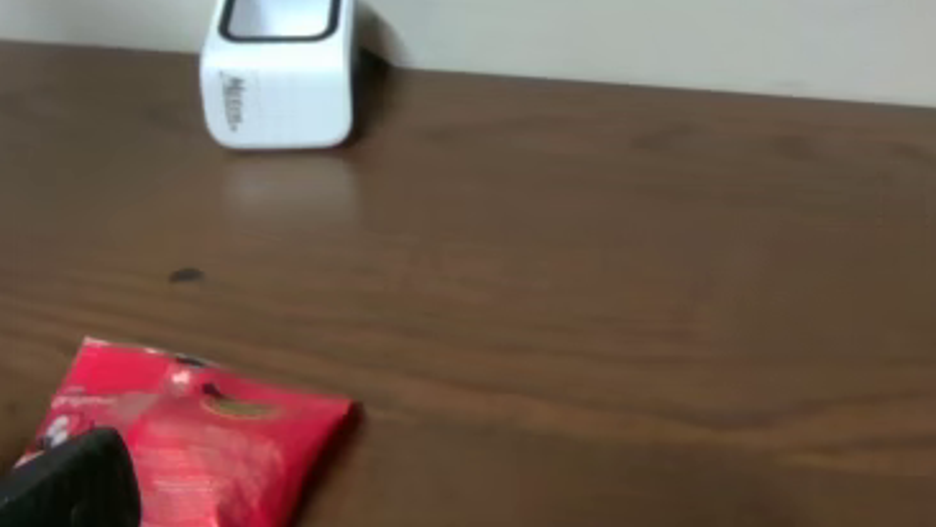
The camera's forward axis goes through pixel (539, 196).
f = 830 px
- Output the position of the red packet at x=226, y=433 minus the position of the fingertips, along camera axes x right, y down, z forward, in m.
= (-0.102, 0.043, 0.176)
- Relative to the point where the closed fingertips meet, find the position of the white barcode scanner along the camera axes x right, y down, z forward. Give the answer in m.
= (-0.151, -0.116, 0.383)
